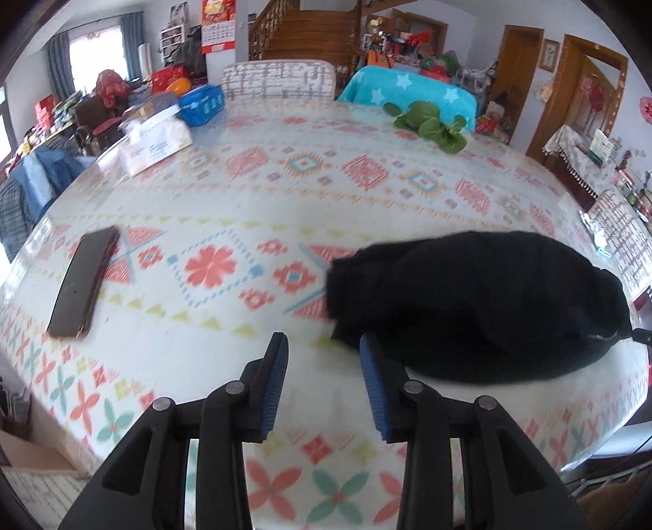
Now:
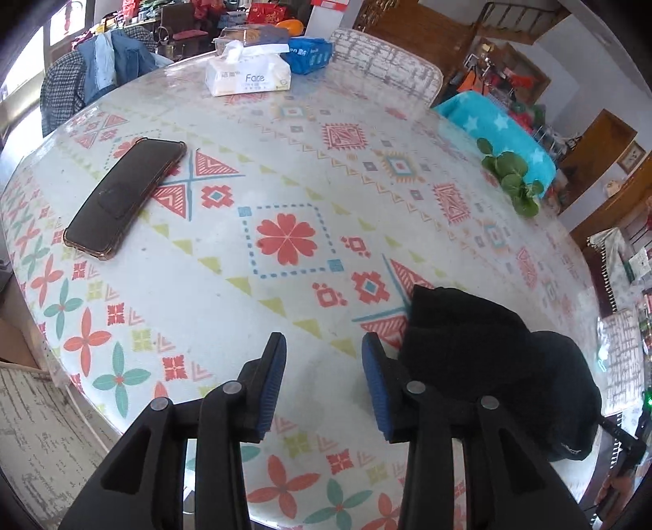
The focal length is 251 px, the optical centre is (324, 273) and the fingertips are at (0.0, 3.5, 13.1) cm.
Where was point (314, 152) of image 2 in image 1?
[221, 187]
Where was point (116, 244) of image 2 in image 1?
[86, 323]
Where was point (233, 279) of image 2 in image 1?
[175, 316]
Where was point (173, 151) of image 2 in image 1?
[109, 236]
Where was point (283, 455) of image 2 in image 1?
[258, 456]
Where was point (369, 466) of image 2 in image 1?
[352, 447]
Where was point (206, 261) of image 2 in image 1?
[153, 310]
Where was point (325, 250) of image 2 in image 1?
[244, 262]
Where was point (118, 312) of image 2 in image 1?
[100, 374]
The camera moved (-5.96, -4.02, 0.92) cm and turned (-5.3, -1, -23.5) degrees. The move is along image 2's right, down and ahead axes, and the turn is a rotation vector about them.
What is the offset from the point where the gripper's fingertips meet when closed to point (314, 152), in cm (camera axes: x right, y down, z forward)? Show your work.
Same point in image 1: (221, 187)
Lens distortion: too large to triangulate
Depth ≈ 29.2 cm
Right of the camera ≈ -1.2 cm
Down from the camera ≈ -15.4 cm
Offset = (right, down, depth) - fingertips = (-1.2, -15.4, 29.2) - (0.0, 3.5, 13.1) = (-1.2, -18.9, 16.1) cm
Between the fingers? no
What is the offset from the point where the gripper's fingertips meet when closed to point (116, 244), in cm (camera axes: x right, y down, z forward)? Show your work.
Same point in image 1: (86, 323)
Lens distortion: too large to triangulate
Depth ≈ 16.2 cm
Right of the camera ≈ -18.2 cm
Down from the camera ≈ -2.5 cm
Offset = (right, down, depth) - fingertips = (-18.2, -2.5, 16.2) - (0.0, 3.5, 13.1) = (-18.2, -6.0, 3.1) cm
Between the fingers? no
